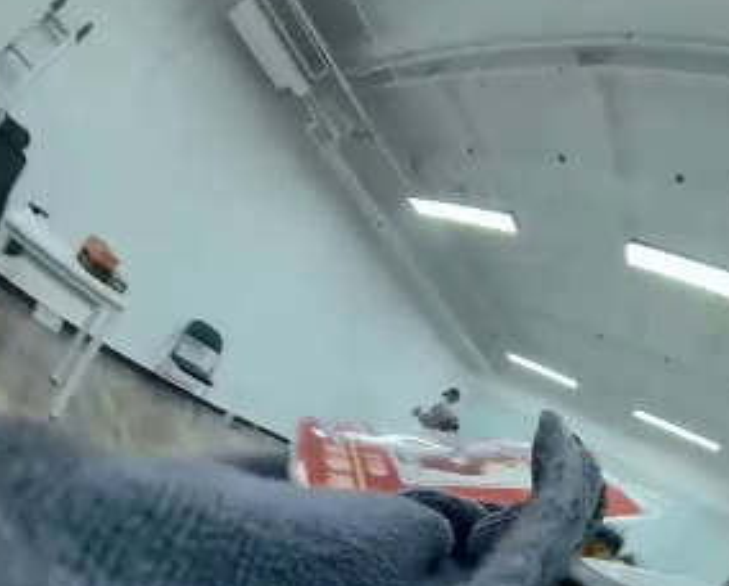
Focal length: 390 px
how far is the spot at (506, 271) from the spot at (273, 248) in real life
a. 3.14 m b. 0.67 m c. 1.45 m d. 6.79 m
a
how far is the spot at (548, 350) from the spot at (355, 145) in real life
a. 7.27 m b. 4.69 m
b
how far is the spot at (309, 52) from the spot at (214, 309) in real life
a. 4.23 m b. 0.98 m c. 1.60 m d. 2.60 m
d
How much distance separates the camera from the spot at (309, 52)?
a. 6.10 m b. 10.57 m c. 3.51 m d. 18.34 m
c
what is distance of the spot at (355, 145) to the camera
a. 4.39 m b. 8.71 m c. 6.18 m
a
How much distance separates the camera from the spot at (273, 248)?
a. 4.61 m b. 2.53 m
a
